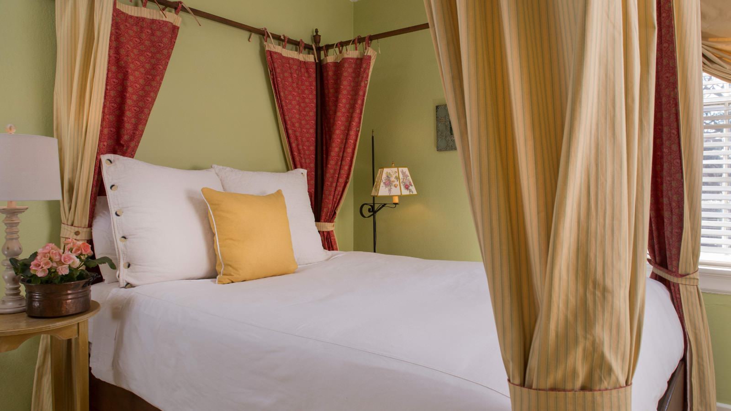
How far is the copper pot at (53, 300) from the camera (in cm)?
167.6
